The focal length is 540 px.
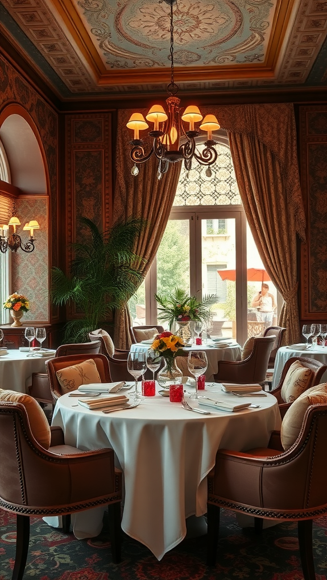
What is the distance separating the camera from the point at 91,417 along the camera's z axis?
2.80 meters

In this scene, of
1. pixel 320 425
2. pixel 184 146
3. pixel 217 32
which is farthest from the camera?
pixel 217 32

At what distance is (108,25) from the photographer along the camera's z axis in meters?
5.79

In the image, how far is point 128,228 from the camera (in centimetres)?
734

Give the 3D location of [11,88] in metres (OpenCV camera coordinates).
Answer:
(-1.68, -2.23, 5.92)

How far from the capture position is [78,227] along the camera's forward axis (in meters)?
7.76

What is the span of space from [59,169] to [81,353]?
3.91 metres

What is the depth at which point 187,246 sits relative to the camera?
26.4 feet

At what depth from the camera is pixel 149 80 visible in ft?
23.5

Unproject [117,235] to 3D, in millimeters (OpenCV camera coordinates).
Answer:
(-626, -738, 7293)

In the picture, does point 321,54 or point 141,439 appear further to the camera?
point 321,54

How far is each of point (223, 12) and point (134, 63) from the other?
5.08ft

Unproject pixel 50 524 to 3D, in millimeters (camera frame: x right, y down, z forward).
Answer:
(-675, 1400, 3202)

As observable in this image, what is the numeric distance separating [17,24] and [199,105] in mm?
2961

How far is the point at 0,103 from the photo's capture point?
5606 millimetres

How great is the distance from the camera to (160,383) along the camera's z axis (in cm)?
329

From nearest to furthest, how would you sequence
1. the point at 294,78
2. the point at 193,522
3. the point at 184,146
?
the point at 193,522 < the point at 184,146 < the point at 294,78

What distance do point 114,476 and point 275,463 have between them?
32.1 inches

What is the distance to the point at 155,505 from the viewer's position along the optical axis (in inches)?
108

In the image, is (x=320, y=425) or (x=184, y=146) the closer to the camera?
(x=320, y=425)

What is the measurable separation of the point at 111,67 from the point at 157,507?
5790 millimetres

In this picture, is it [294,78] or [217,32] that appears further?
[294,78]

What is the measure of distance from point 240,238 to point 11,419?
5981mm
